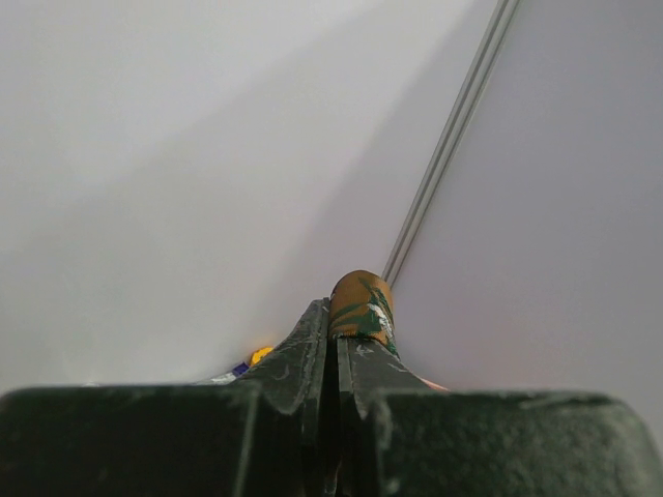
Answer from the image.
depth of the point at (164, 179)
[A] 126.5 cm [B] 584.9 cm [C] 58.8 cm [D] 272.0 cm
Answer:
C
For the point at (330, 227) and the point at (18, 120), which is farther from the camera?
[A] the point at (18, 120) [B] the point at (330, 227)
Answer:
B
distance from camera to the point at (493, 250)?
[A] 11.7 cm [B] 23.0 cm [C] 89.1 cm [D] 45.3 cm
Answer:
C
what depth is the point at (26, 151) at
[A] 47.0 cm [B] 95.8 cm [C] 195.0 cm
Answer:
A
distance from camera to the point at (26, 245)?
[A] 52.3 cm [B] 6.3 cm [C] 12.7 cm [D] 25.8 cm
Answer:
A
